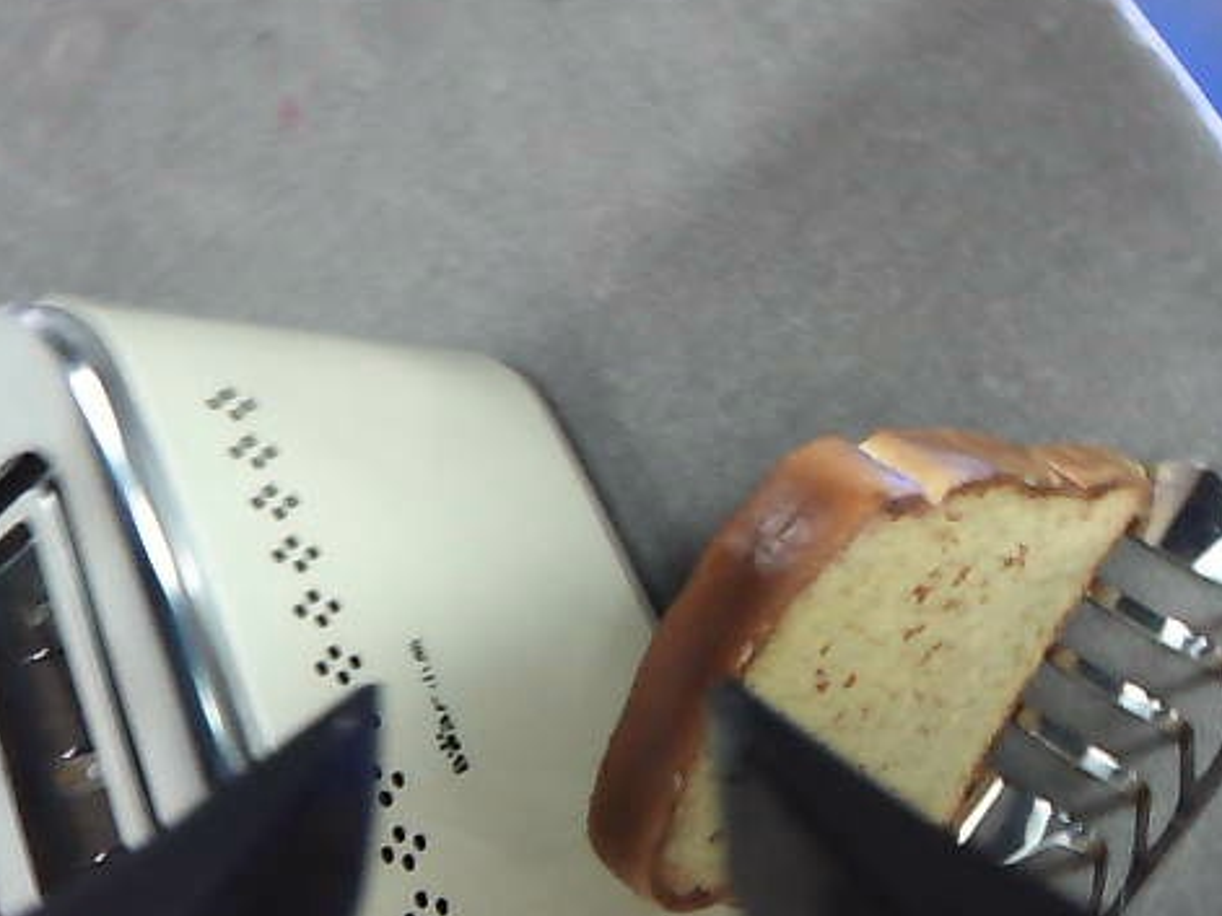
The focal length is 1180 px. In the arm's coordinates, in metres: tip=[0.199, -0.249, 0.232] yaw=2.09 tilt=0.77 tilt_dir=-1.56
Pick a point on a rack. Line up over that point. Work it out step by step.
Rack: pixel (1163, 688)
Spot straight below the gripper: (1137, 586)
Gap right in the image ~ 0.006 m
Gap up in the image ~ -0.025 m
Image right, in the arm's axes = (cos(yaw), sin(yaw)) = (cos(2.09), sin(2.09)) = (-0.496, 0.868)
Image up, in the arm's axes = (-sin(yaw), cos(yaw)) = (-0.868, -0.496)
Move = gap right * image right + gap up * image up = 0.006 * (-0.496, 0.868) + (-0.025) * (-0.868, -0.496) = (0.019, 0.018) m
Target = tip + move = (0.199, -0.249) + (0.019, 0.018) = (0.218, -0.231) m
Length of the move = sqrt(0.019**2 + 0.018**2) = 0.026 m
Already lined up (within 0.02 m)? 0.026 >= 0.02, so no
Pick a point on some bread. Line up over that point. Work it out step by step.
Bread: pixel (878, 639)
Spot straight below the gripper: (1137, 586)
Gap right in the image ~ -0.021 m
Gap up in the image ~ -0.003 m
Image right, in the arm's axes = (cos(yaw), sin(yaw)) = (cos(2.09), sin(2.09)) = (-0.496, 0.868)
Image up, in the arm's axes = (-sin(yaw), cos(yaw)) = (-0.868, -0.496)
Move = gap right * image right + gap up * image up = -0.021 * (-0.496, 0.868) + (-0.003) * (-0.868, -0.496) = (0.013, -0.017) m
Target = tip + move = (0.199, -0.249) + (0.013, -0.017) = (0.212, -0.266) m
Length of the move = sqrt(0.013**2 + (-0.017)**2) = 0.021 m
Already lined up (within 0.02 m)? 0.021 >= 0.02, so no
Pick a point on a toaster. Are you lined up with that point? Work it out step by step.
Toaster: pixel (400, 639)
Spot straight below the gripper: (1137, 586)
Gap right in the image ~ -0.120 m
Gap up in the image ~ -0.008 m
Image right, in the arm's axes = (cos(yaw), sin(yaw)) = (cos(2.09), sin(2.09)) = (-0.496, 0.868)
Image up, in the arm's axes = (-sin(yaw), cos(yaw)) = (-0.868, -0.496)
Move = gap right * image right + gap up * image up = -0.120 * (-0.496, 0.868) + (-0.008) * (-0.868, -0.496) = (0.066, -0.100) m
Target = tip + move = (0.199, -0.249) + (0.066, -0.100) = (0.265, -0.349) m
Length of the move = sqrt(0.066**2 + (-0.100)**2) = 0.120 m
Lined up (within 0.02 m)? 0.120 >= 0.02, so no
